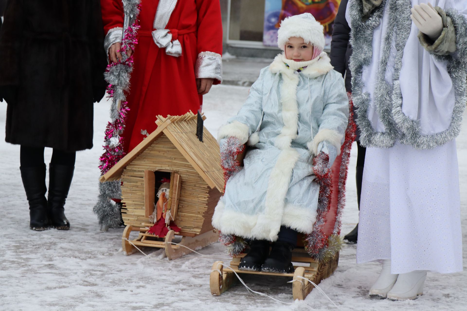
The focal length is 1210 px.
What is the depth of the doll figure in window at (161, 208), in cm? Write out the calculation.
Opposite edges: (164, 178), (176, 232)
True size ≈ 32.0 cm
Apparent size = √((176 − 164)² + (232 − 178)²) = 55 px
Distance = focal length × true size ÷ apparent size = 1210 × 32.0 ÷ 55 = 704.0 cm
